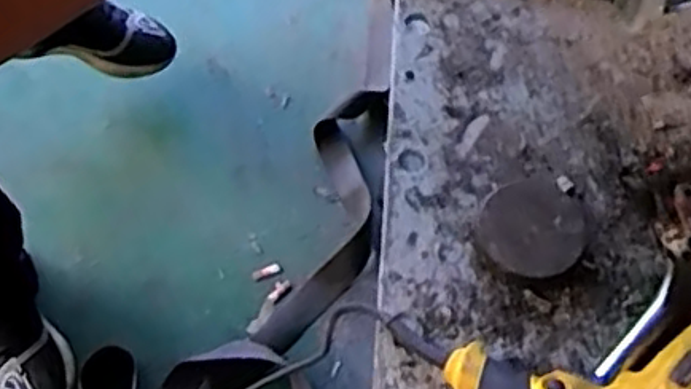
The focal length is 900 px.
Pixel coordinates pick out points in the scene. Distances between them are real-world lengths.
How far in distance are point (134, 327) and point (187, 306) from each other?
0.251 feet

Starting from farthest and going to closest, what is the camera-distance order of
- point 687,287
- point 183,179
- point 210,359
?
point 183,179 > point 210,359 > point 687,287

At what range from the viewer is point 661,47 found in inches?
31.72

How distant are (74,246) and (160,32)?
34.4 centimetres

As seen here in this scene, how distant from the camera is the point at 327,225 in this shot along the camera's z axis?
130.7cm

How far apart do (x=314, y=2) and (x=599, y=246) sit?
2.973 feet

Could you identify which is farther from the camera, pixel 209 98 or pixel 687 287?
pixel 209 98

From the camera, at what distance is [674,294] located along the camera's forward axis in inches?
26.82

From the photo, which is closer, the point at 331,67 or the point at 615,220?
the point at 615,220

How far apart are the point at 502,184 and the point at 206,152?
71.2 cm

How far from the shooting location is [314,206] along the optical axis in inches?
52.03

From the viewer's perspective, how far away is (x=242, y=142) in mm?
1375

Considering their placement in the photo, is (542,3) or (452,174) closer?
(452,174)

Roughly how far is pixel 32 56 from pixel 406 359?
91.3 centimetres

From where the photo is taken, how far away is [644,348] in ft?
2.139

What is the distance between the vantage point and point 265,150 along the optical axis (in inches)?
53.90

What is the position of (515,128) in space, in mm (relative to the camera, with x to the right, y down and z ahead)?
(143, -56, 766)

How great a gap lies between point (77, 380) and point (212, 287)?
0.218 m

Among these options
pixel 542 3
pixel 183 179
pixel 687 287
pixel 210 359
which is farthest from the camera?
pixel 183 179

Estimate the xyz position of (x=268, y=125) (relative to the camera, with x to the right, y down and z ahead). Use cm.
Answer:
(-12.0, -10.8, 139.2)

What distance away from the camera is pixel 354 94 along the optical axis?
1393 millimetres

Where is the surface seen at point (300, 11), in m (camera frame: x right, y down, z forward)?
(-0.076, -0.306, 1.502)

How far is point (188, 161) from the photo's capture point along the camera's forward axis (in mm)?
1357
